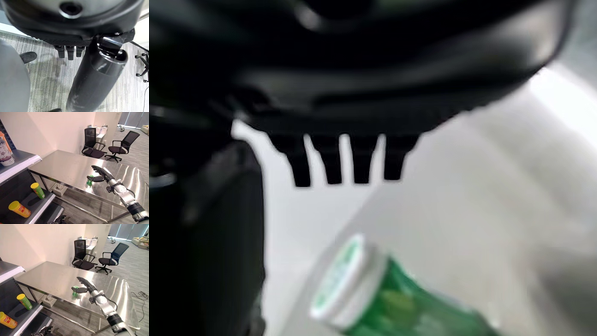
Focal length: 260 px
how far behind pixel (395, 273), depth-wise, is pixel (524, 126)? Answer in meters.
Approximately 0.151 m.
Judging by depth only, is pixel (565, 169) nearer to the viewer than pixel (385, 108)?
No.
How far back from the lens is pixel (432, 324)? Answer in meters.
Approximately 0.132 m.
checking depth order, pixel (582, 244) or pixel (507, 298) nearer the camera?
Pixel (582, 244).
